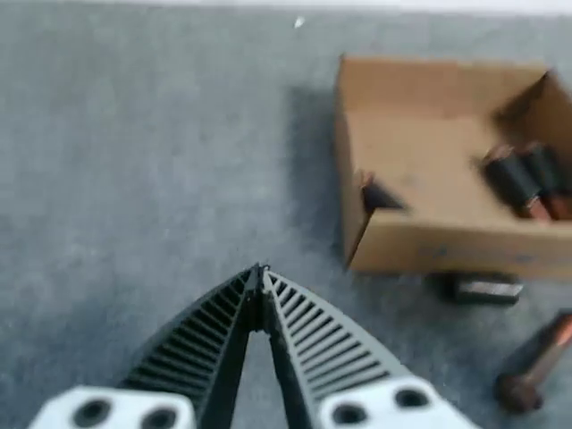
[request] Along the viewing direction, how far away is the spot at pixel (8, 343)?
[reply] 20.4 cm
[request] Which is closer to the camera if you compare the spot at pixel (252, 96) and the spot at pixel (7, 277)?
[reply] the spot at pixel (7, 277)
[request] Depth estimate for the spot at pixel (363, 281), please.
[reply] 23.4 cm
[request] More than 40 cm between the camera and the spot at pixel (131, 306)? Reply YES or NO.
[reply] NO
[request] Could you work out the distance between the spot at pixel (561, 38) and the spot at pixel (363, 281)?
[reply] 37.2 cm
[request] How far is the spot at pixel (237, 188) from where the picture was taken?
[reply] 27.2 cm
